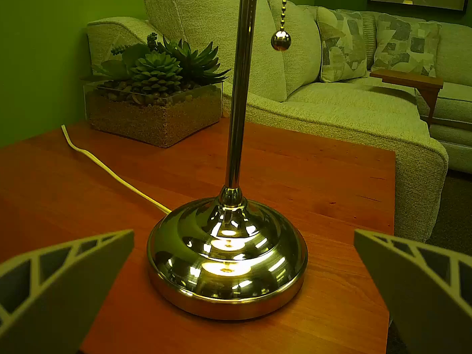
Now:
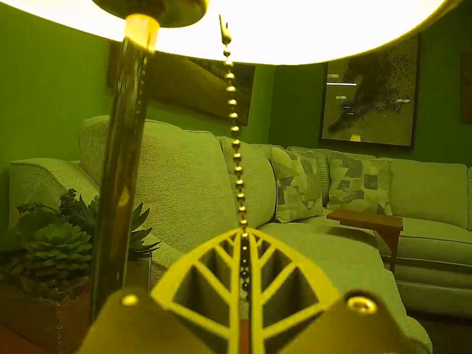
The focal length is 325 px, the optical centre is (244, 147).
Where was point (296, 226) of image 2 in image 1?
[339, 85]
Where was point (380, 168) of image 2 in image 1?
[428, 31]
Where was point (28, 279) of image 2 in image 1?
[138, 93]
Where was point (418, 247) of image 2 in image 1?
[457, 108]
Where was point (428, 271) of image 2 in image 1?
[464, 132]
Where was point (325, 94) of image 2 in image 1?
out of view
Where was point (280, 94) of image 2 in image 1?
out of view
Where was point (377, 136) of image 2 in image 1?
out of view
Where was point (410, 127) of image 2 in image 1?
out of view
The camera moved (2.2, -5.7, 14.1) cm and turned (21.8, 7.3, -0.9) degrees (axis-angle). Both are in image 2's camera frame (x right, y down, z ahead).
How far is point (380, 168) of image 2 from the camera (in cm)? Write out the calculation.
In image 1: (428, 31)
Lens distortion: too large to triangulate
Depth ≈ 227.1 cm
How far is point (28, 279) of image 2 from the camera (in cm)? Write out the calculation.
In image 1: (138, 93)
Lens distortion: too large to triangulate
Depth ≈ 37.8 cm
